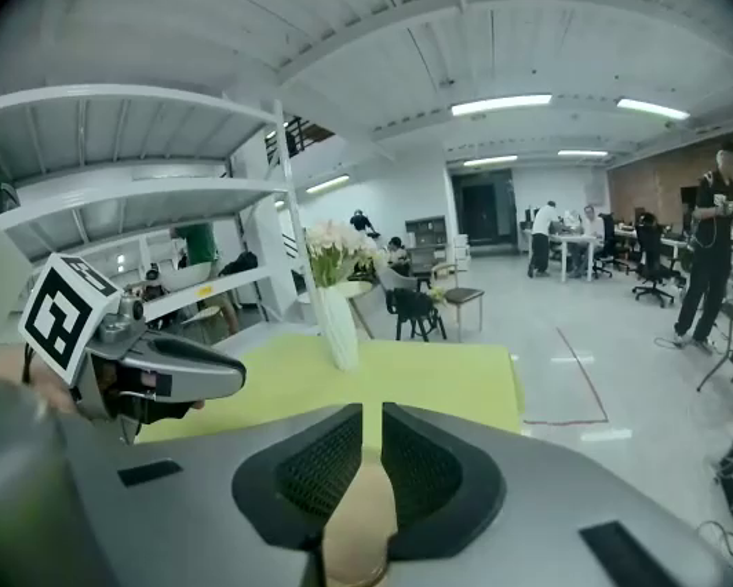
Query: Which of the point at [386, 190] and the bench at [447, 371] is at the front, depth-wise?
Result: The closer one is the bench at [447, 371].
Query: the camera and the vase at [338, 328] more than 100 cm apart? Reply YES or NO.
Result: NO
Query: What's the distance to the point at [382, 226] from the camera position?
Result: It's about 460.3 cm away.
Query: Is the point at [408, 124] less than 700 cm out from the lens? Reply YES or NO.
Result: YES
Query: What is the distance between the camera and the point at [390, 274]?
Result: About 177.9 cm from the camera.
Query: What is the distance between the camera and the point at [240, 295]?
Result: About 374.3 cm.
